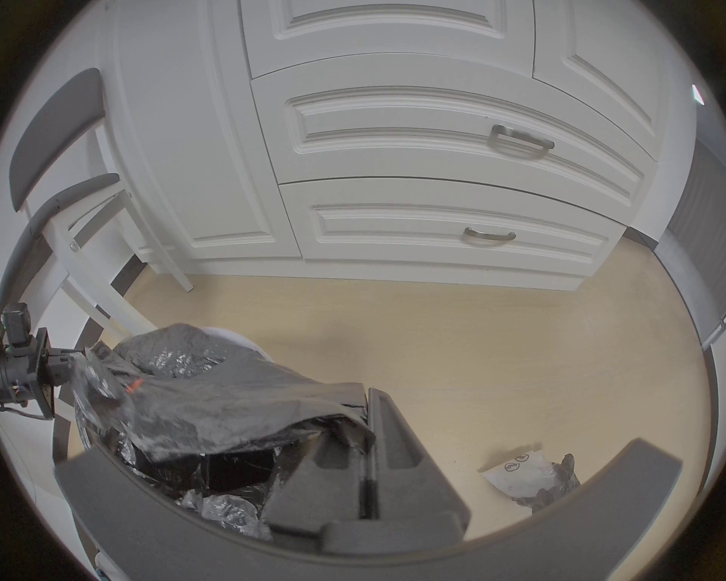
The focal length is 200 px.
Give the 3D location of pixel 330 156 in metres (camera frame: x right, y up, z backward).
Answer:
(-0.051, 0.212, -0.268)

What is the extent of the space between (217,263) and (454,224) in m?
0.644

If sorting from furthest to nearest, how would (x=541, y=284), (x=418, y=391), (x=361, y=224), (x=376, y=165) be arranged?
(x=541, y=284)
(x=361, y=224)
(x=418, y=391)
(x=376, y=165)

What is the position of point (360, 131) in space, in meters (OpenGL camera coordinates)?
(-0.003, 0.232, -0.235)

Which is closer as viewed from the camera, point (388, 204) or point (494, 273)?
point (388, 204)

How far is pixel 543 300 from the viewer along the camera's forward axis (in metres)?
0.418

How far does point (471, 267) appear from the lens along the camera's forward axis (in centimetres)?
42.1

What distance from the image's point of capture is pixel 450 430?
272 mm

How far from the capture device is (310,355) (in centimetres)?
38.2

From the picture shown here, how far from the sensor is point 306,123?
0.228 metres

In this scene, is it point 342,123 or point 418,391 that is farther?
point 418,391

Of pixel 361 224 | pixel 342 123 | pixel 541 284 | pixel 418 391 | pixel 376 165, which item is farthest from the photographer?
pixel 541 284

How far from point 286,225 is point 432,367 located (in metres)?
0.412

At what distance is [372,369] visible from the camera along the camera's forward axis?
35.6cm

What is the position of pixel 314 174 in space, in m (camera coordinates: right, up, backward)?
(-0.082, 0.196, -0.295)

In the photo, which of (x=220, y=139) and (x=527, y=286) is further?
(x=527, y=286)

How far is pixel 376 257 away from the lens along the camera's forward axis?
426 mm

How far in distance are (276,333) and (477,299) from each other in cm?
48.8

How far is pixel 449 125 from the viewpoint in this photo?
0.687 ft

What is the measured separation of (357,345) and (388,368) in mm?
80

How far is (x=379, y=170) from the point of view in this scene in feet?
0.920

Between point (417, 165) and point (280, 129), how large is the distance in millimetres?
224

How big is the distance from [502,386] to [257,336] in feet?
1.753
